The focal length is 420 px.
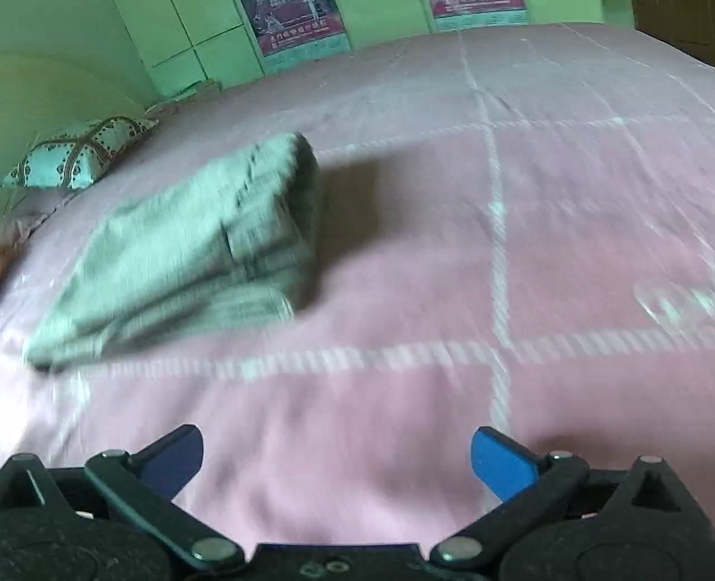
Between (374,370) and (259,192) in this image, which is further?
(259,192)

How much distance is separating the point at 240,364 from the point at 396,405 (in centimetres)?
10.1

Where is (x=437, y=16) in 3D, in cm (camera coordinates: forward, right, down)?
(145.3, 33.8, -114.6)

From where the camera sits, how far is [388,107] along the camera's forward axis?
0.509 metres

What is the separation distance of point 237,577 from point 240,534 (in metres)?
0.119

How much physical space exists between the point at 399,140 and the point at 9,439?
0.469 m

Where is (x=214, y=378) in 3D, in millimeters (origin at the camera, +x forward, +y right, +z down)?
(231, -83, 50)

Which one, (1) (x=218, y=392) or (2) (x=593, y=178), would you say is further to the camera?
(2) (x=593, y=178)

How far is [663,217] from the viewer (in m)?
0.220

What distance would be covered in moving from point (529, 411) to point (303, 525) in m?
0.102

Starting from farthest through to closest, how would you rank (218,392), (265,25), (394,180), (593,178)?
(265,25) → (394,180) → (593,178) → (218,392)

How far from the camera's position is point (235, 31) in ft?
5.153

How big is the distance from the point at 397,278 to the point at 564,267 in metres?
0.098

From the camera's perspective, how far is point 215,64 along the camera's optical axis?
66.08 inches

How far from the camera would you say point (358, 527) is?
13.9 cm

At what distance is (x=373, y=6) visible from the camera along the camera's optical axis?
1.460 metres

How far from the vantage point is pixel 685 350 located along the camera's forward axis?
0.148 metres

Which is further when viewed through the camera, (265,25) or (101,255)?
(265,25)

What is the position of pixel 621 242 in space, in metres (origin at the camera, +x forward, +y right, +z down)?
(0.215, 0.158, -0.033)

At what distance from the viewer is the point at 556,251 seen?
8.85 inches

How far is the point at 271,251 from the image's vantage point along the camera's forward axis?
0.278m

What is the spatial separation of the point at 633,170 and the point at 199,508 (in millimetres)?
361

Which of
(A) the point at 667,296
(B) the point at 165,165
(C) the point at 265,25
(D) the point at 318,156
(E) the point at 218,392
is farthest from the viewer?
(C) the point at 265,25
